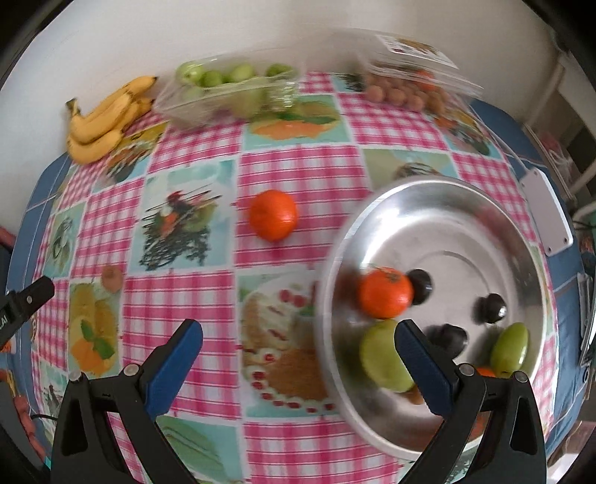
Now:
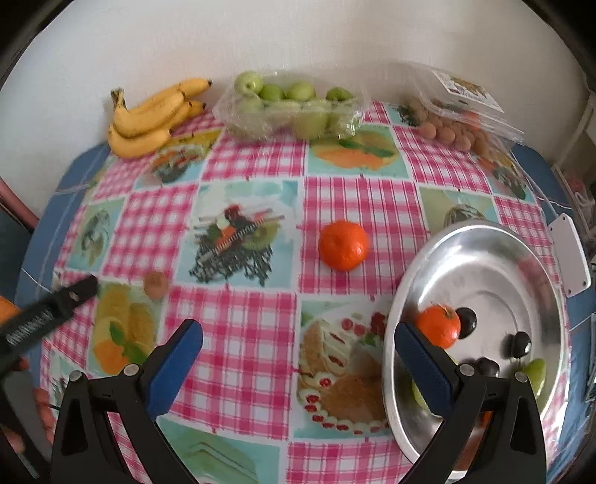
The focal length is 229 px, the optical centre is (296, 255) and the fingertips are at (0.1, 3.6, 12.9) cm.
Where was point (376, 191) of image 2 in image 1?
[315, 158]
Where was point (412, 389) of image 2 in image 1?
[362, 365]
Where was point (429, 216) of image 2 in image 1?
[374, 177]
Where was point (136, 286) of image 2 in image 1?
[98, 283]
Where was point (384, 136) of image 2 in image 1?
[327, 104]
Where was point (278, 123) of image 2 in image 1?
[213, 106]
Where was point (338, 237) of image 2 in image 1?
[263, 207]
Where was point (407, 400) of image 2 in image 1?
[359, 375]
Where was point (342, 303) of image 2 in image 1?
[278, 275]
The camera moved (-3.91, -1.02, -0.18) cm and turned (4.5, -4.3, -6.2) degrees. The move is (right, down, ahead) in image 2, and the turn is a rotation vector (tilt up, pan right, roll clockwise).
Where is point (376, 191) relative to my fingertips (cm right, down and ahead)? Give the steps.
In image 1: (315, 158)
Lens distortion: too large to triangulate
Depth ≈ 21.8 cm
Right of the camera ≈ 8.1 cm
Down from the camera ≈ -6.6 cm
Offset = (right, down, depth) − fingertips = (8.1, -6.6, 21.8) − (0.1, 3.6, 12.9) = (8.0, -10.2, 8.9) cm
Is that point where the fingertips would close? no
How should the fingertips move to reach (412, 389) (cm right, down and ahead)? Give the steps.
In image 1: (362, 365)
Lens distortion: too large to triangulate
Depth ≈ 13.4 cm
Right of the camera ≈ 8.6 cm
Down from the camera ≈ 10.0 cm
Offset = (right, down, depth) − fingertips = (8.6, 10.0, 13.4) − (0.1, 3.6, 12.9) = (8.5, 6.4, 0.5) cm
Is that point where the fingertips would close? no
